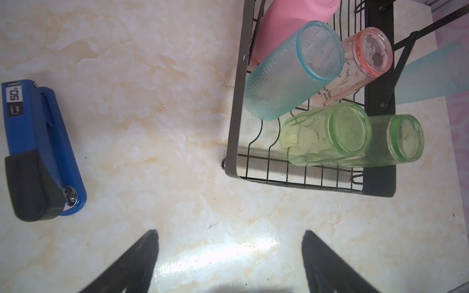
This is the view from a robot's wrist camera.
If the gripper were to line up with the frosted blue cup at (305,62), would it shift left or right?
Right
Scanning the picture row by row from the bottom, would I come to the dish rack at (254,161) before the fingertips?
No
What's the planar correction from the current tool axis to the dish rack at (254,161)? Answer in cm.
Right: 4.9 centimeters and down: 5.9 centimeters
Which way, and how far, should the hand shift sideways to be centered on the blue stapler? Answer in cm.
Left: 17.7 centimeters
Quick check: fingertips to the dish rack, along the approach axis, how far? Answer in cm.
17.8 centimeters
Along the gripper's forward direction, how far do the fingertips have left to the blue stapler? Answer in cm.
6.8 centimeters
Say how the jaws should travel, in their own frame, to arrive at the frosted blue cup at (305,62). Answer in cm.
Right: 7.5 centimeters, up: 8.5 centimeters and forward: 10.8 centimeters
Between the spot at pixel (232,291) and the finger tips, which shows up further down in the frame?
The spot at pixel (232,291)
